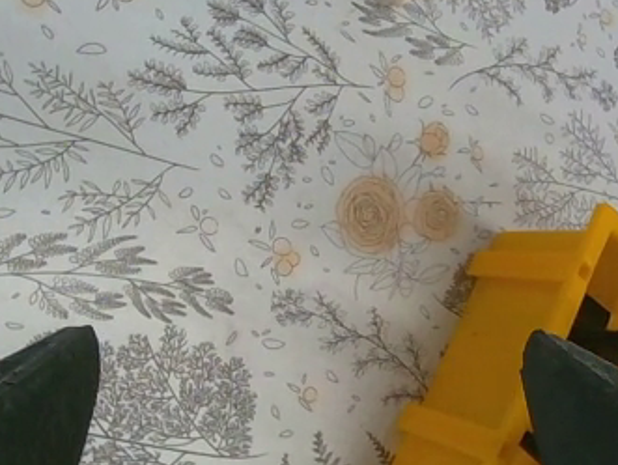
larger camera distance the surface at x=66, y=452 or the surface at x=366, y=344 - The surface at x=366, y=344.
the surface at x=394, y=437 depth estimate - 371 millimetres.
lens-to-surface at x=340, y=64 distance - 359 millimetres.
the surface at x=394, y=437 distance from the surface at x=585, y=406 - 267 millimetres.
